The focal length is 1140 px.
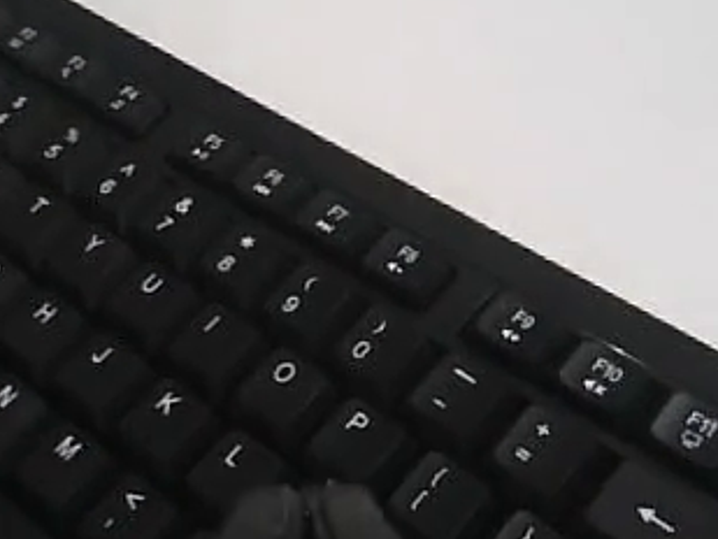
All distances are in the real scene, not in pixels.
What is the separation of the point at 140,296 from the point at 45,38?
3.49 inches

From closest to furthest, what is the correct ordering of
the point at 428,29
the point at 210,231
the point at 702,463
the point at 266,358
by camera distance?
the point at 702,463 → the point at 266,358 → the point at 210,231 → the point at 428,29

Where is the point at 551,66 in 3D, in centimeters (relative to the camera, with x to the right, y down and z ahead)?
(4.9, -5.2, 30.1)

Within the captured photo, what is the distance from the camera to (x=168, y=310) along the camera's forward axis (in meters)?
0.234

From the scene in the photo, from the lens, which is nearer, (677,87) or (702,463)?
(702,463)

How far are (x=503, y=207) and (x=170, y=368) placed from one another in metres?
0.092

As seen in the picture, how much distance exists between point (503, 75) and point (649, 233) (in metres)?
0.061

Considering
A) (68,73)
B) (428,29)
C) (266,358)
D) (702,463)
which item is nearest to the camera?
(702,463)

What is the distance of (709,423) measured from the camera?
0.209 meters

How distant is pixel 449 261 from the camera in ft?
0.774

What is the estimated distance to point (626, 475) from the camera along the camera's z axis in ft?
0.668

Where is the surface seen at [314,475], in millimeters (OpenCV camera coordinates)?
(-8, 38, 210)

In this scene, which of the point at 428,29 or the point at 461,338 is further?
the point at 428,29

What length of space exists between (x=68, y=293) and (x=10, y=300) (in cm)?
1.2

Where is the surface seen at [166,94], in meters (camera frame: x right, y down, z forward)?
(-0.047, -0.042, 0.276)

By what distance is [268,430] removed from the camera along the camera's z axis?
215mm

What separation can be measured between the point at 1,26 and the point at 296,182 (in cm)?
9.8

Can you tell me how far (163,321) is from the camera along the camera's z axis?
0.762 feet

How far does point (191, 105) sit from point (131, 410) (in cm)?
8.4

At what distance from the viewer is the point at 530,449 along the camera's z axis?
0.208 m

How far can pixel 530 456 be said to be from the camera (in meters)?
0.207

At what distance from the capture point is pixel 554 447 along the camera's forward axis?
0.683 ft

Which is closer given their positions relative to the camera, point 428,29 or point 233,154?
point 233,154
